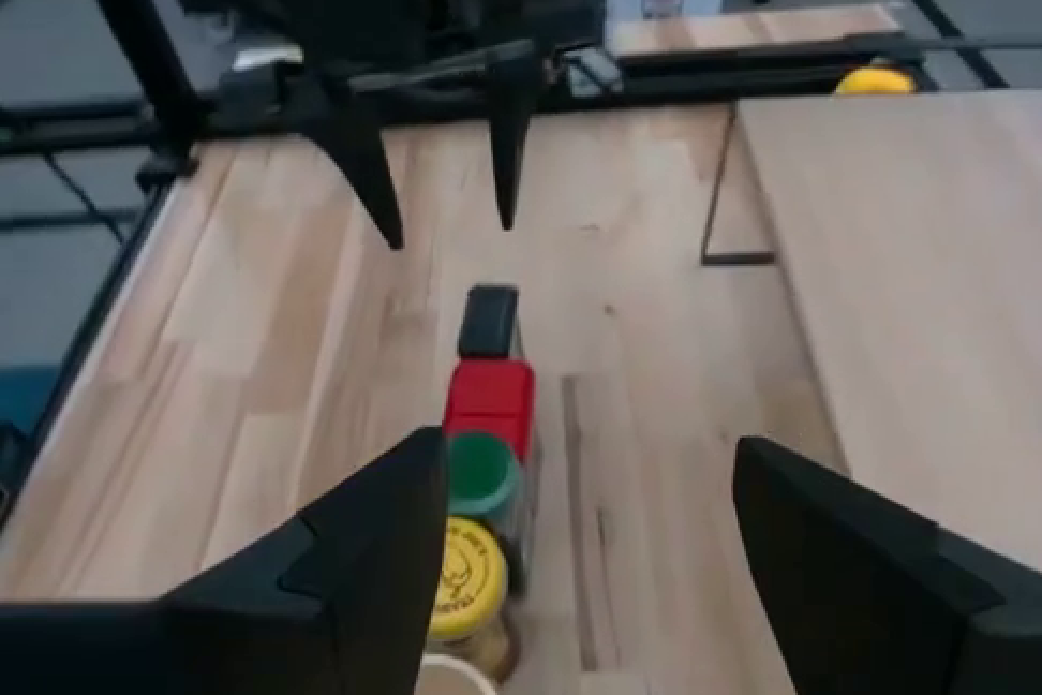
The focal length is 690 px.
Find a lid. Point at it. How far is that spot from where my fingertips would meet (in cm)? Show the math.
Where the fingertips would meet: pixel (597, 462), depth ≈ 10.9 cm
Lid: pixel (472, 586), depth ≈ 28.4 cm
Ahead = object depth − fingertip depth = 28.4 − 10.9 = 17.5 cm
Right of the fingertips ≈ -3.4 cm
Down from the fingertips ≈ 8.1 cm
Straight-line distance = √(ahead² + right² + down²) = √(17.5² + (-3.4)² + 8.1²) = 19.6 cm
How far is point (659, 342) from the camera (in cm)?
50.3
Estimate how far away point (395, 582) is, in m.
0.077
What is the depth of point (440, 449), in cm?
9.9
